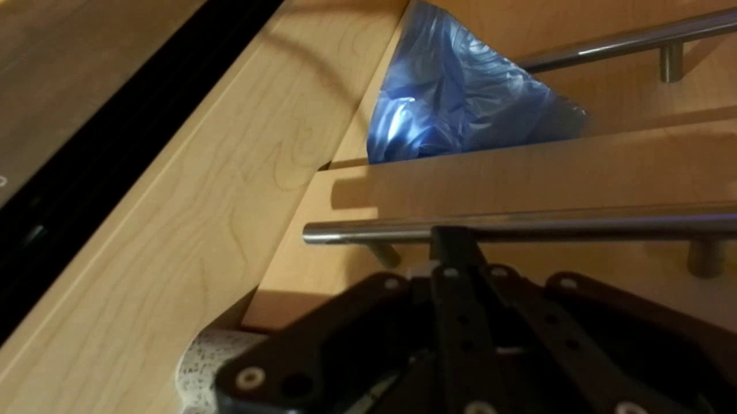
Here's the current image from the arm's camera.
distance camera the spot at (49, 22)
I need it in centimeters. Estimated at 21.7 centimeters.
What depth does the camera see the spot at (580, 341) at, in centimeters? I'd say 9.0 centimeters.
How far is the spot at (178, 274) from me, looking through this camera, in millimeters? The depth is 203 millimeters.
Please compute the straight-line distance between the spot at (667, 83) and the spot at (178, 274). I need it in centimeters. Straight line: 27.2 centimeters.
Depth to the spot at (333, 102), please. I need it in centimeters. Somewhere near 31.6 centimeters.
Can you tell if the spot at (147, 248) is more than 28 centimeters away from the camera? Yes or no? no
